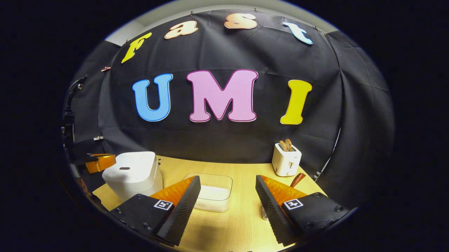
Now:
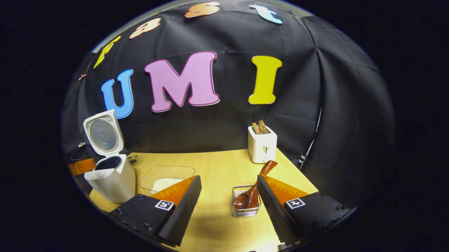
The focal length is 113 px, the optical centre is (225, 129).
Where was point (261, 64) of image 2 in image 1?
[295, 88]
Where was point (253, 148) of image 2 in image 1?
[280, 163]
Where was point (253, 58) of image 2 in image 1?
[289, 82]
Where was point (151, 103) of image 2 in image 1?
[189, 112]
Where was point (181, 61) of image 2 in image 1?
[224, 75]
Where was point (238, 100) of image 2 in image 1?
[270, 118]
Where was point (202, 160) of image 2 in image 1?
[230, 170]
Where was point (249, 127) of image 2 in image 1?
[276, 144]
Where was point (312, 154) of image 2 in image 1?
[327, 170]
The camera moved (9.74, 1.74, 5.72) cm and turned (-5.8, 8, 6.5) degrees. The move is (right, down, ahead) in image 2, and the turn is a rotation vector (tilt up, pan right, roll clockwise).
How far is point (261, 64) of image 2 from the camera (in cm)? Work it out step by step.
In image 1: (295, 88)
Lens distortion: too large to triangulate
Depth by eye: about 44.8 cm
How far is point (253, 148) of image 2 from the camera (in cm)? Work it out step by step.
In image 1: (280, 163)
Lens distortion: too large to triangulate
Depth by eye: about 52.9 cm
